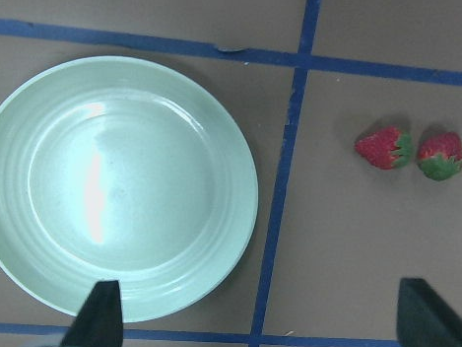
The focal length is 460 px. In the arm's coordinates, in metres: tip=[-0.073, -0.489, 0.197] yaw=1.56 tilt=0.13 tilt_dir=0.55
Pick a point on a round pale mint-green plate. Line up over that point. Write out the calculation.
Round pale mint-green plate: at (113, 170)
Where the gripper would land: (229, 155)
Gap right in the picture ≈ -0.084 m
Gap up in the picture ≈ -0.010 m
Picture right, in the arm's axes = (cos(yaw), sin(yaw)) = (cos(1.56), sin(1.56)) = (0.011, 1.000)
Picture up, in the arm's axes = (-sin(yaw), cos(yaw)) = (-1.000, 0.011)
Move = gap right × picture right + gap up × picture up = -0.084 × (0.011, 1.000) + (-0.010) × (-1.000, 0.011) = (0.009, -0.084) m
New position = tip + move = (-0.073, -0.489) + (0.009, -0.084) = (-0.064, -0.573) m
Length of the move = √(0.009² + (-0.084)²) = 0.084 m
Already lined up (within 0.02 m)? 0.084 ≥ 0.02, so no
